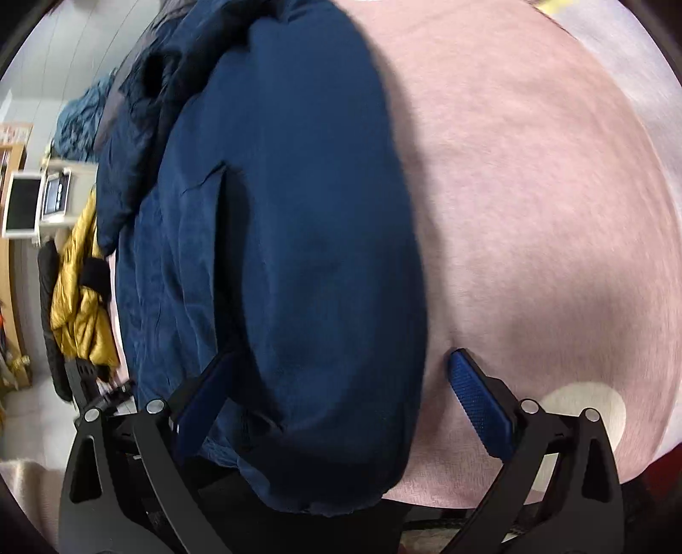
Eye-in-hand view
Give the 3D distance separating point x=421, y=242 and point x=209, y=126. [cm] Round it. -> Around 17 cm.
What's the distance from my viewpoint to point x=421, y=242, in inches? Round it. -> Somewhere near 4 in.
